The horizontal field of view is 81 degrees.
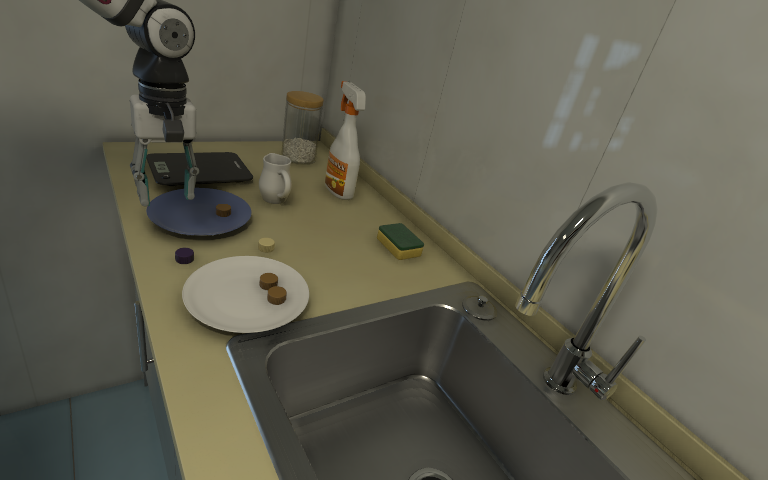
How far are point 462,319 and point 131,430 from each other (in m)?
1.25

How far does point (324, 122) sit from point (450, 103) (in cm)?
60.5

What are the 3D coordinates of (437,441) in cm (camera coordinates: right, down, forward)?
(9.4, 35.3, 79.1)

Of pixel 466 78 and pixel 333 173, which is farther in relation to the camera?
pixel 333 173

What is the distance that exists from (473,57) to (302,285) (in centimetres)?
55.4

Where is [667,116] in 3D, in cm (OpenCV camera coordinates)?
(38.5, -16.8, 61.4)

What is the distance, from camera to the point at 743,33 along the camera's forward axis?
0.53 metres

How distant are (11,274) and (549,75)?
4.642ft

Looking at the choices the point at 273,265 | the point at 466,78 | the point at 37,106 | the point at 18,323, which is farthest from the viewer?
the point at 18,323

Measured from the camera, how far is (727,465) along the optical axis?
59.6 centimetres

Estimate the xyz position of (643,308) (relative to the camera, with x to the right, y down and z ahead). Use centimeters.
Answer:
(38.7, 10.2, 67.3)

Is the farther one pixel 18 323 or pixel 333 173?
pixel 18 323

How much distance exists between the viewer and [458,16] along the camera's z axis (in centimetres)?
91.3

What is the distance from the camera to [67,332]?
1.39 meters

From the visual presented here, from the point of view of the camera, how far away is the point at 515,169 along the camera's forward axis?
2.756 ft

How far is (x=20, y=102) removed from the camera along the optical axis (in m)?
1.04

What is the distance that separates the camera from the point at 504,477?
758mm

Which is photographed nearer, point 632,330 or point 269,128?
point 632,330

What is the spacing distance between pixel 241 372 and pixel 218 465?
0.13 meters

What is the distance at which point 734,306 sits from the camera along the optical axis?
0.58 m

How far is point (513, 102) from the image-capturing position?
2.707 ft

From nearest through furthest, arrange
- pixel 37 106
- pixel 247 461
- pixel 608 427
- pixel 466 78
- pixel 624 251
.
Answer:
pixel 247 461
pixel 624 251
pixel 608 427
pixel 466 78
pixel 37 106

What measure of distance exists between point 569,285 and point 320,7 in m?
1.02
